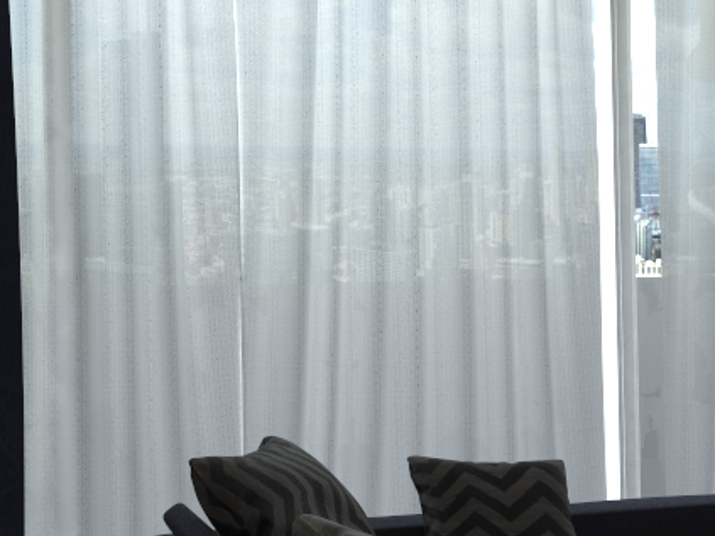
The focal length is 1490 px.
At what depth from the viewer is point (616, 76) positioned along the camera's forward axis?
464 cm

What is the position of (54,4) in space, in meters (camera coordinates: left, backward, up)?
(0.82, -4.15, 0.72)

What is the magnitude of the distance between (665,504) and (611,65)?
147 centimetres

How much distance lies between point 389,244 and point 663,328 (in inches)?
35.2

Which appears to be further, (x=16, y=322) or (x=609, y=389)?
(x=609, y=389)

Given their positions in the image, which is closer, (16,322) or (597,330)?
(16,322)

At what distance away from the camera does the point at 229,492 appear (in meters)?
3.12

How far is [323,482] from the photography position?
3.38 meters

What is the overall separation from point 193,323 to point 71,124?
642mm

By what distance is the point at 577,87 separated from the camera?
452cm

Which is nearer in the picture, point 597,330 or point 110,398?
point 110,398

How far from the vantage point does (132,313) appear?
163 inches

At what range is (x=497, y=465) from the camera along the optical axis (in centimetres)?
373

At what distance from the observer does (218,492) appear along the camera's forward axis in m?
3.12

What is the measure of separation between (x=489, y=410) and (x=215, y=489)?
1509 millimetres

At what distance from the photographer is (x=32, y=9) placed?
4.12m

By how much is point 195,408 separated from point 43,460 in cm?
43

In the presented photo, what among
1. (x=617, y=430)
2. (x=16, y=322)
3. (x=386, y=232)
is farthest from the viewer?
(x=617, y=430)

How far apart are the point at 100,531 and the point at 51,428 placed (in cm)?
31

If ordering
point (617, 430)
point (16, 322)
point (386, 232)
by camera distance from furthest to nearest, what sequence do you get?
point (617, 430)
point (386, 232)
point (16, 322)

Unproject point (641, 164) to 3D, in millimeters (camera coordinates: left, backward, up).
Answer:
(-915, -4756, 332)

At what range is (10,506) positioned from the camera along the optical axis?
4.03m

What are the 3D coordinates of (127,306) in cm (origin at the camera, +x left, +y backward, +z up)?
(63, -415, -11)
